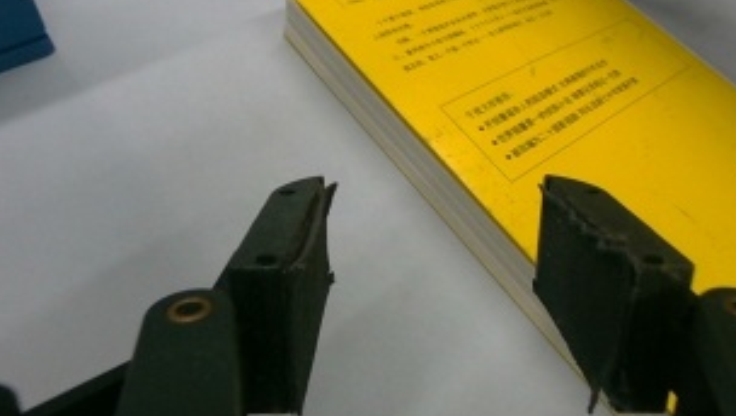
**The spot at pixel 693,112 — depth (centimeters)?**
About 19.4cm

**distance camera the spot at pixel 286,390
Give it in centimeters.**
About 7.3cm

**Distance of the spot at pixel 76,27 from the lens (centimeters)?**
About 18.6cm

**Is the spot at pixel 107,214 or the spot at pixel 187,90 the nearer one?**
The spot at pixel 107,214

